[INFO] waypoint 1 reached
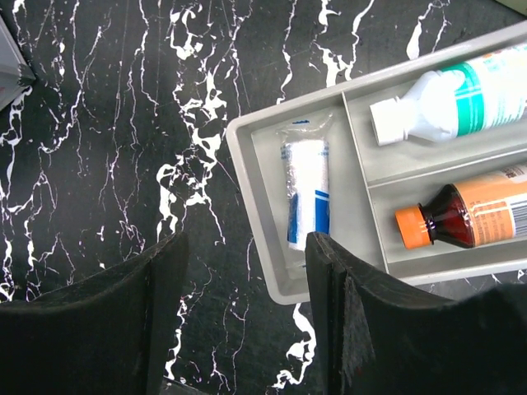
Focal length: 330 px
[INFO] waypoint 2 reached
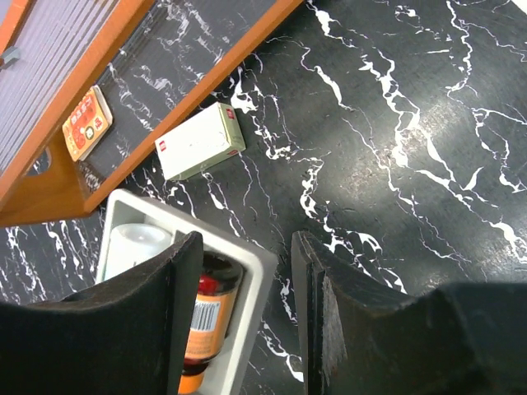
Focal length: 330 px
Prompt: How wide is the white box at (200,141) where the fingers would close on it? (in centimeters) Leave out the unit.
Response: 6.2

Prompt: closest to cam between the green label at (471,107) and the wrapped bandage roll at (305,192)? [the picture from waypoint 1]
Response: green label

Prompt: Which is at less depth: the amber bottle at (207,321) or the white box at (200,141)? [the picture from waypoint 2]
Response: amber bottle

